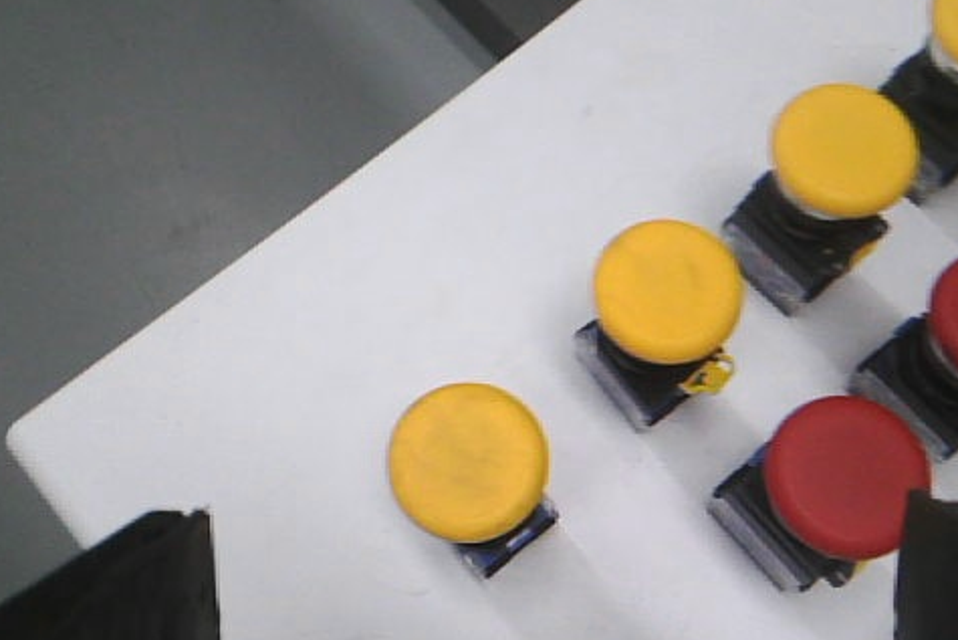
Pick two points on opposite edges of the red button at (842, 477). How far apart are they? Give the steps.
True size ≈ 3.7 cm
Endpoints: (808, 542), (880, 407)
Apparent size = √((880 − 808)² + (542 − 407)²) = 153 px
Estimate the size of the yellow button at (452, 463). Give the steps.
True size ≈ 3.7 cm
Endpoints: (388, 463), (547, 463)
Apparent size = 547 − 388 = 159 px
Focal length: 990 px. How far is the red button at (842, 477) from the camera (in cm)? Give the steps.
Depth = focal length × true size ÷ apparent size = 990 × 3.7 ÷ 153 = 23.9 cm
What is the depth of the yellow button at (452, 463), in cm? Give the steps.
Depth = focal length × true size ÷ apparent size = 990 × 3.7 ÷ 159 = 23.0 cm
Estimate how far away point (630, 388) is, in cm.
28.4
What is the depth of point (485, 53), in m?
1.229
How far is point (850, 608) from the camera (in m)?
0.294
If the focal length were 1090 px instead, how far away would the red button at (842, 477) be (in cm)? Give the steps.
Depth = focal length × true size ÷ apparent size = 1090 × 3.7 ÷ 153 = 26.4 cm
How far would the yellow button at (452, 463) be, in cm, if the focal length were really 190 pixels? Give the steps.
Depth = focal length × true size ÷ apparent size = 190 × 3.7 ÷ 159 = 4.4 cm
